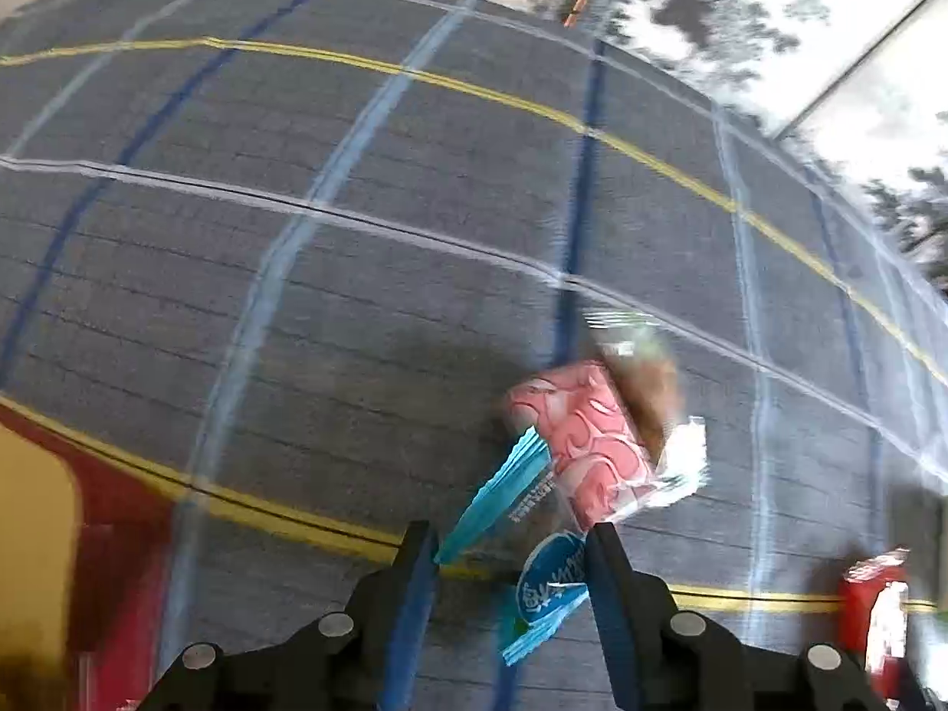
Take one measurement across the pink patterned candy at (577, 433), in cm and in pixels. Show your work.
Real size ~ 4.8 cm
Opposite edges: (548, 372), (619, 518)
Size in the image = sqrt((619 - 548)**2 + (518 - 372)**2) = 162 px
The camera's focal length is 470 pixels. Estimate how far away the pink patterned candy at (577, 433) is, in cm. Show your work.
Distance from the camera = focal length * real size / size in the image = 470 * 4.8 / 162 = 13.9 cm
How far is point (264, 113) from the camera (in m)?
0.160
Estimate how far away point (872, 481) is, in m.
0.218
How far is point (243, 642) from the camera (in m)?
0.107
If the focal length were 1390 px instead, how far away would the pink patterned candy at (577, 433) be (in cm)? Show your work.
Distance from the camera = focal length * real size / size in the image = 1390 * 4.8 / 162 = 41.2 cm
